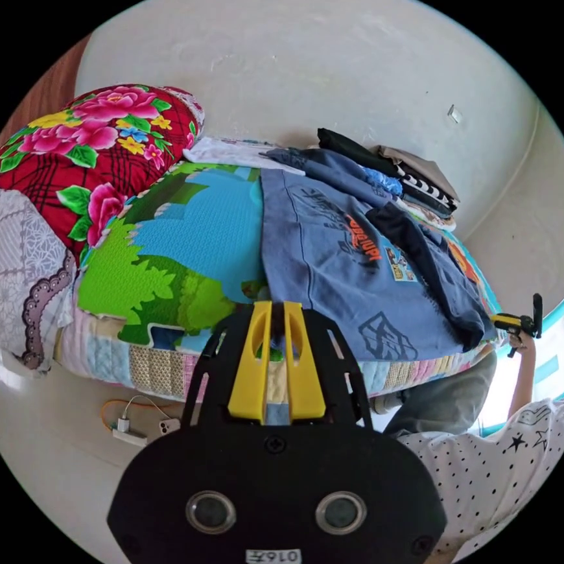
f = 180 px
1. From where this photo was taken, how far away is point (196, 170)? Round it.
The camera is 52 centimeters from point (196, 170).
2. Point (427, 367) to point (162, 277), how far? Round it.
They're about 55 centimeters apart.
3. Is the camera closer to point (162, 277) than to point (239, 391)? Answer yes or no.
No.
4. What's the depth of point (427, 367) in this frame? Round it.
It's 30 centimeters away.
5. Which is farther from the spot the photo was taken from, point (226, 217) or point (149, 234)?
point (226, 217)
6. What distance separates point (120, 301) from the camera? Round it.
About 21 centimeters.
